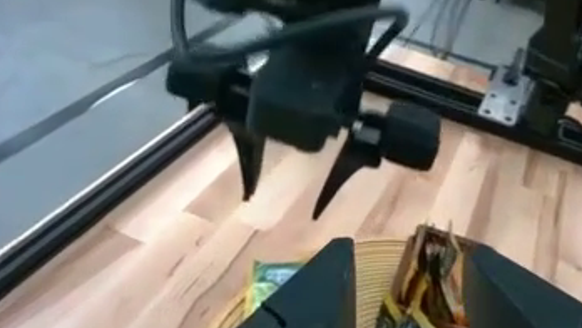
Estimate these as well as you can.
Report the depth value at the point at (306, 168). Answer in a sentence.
The point at (306, 168) is at a depth of 61.9 cm.
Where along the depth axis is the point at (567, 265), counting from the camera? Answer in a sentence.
The point at (567, 265) appears at a camera distance of 52.8 cm.
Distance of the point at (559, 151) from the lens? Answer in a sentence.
From the viewpoint of this photo, the point at (559, 151) is 68.4 cm away.
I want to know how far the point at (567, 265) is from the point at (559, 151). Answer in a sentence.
The segment joining the point at (567, 265) and the point at (559, 151) has a length of 21.1 cm.
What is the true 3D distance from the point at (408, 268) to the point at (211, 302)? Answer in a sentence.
distance from the point at (408, 268) to the point at (211, 302) is roughly 16.7 cm
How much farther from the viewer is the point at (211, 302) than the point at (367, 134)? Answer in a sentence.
Subtracting the depth of the point at (367, 134) from that of the point at (211, 302) gives 9.8 cm.
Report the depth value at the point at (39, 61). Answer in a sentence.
From the viewpoint of this photo, the point at (39, 61) is 247.0 cm away.
